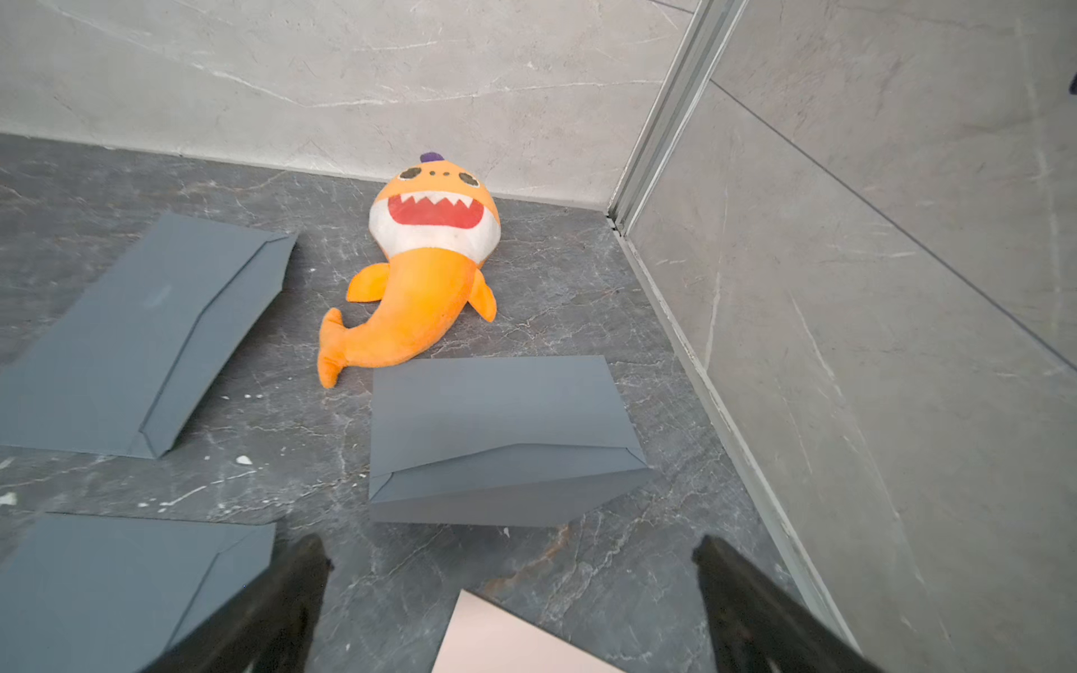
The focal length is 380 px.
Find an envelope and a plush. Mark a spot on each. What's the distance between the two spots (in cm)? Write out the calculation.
Envelope: at (502, 440), depth ≈ 29.9 cm
Plush: at (435, 222), depth ≈ 31.7 cm
Difference across the image ≈ 17.6 cm
Depth difference = 31.7 - 29.9 = 1.8 cm
Distance = √(difference across the image² + depth difference²) = √(17.6² + 1.8²) = 17.7 cm
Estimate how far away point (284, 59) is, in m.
0.401
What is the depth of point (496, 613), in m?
0.229
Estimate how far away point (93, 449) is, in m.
0.230
